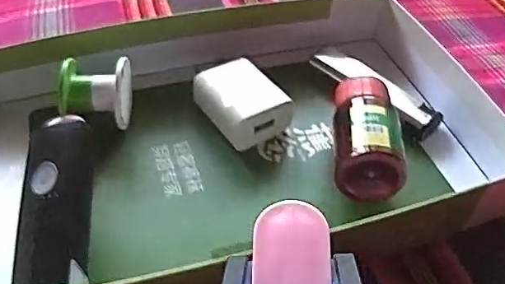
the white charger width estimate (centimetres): 4.5
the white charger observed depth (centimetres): 23.1
